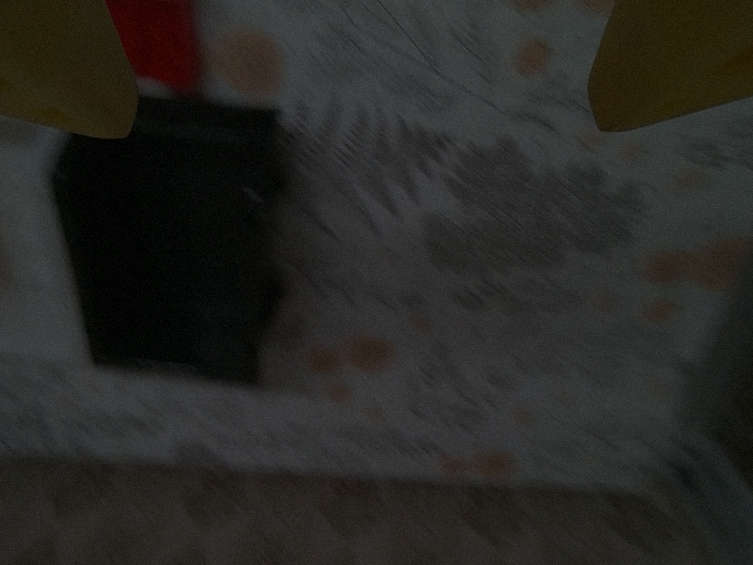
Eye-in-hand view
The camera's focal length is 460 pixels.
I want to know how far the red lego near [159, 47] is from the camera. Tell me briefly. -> 270mm or so.
